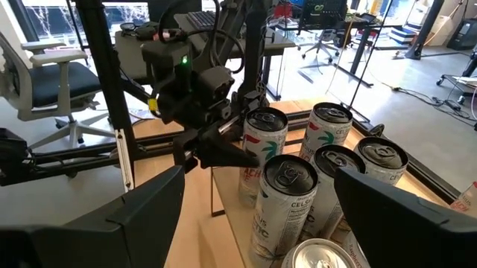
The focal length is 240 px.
- To reach the can at x=288, y=181, how far do I go left or right, up or down, forward or back?
- 3.2 centimetres right, 6.7 centimetres down, 10.3 centimetres forward
- How far do the arm's fingertips sit from the silver canned beverage at x=383, y=155?
- ~21.6 centimetres
